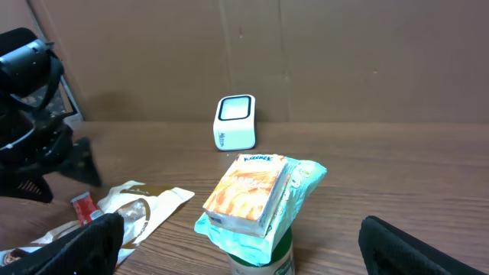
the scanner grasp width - 92 millimeters
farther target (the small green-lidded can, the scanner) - the scanner
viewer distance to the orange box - 208 millimeters
